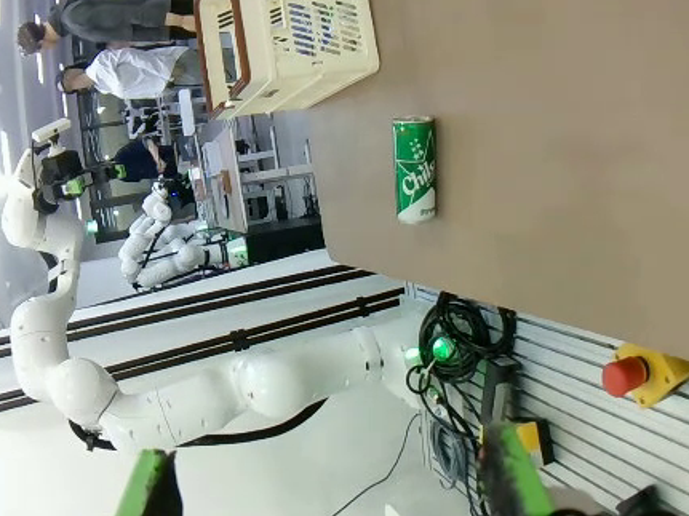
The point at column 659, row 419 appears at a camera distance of 59.0 cm.
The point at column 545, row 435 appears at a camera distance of 80.9 cm.
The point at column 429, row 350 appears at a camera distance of 102.1 cm.
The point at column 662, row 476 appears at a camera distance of 59.0 cm.
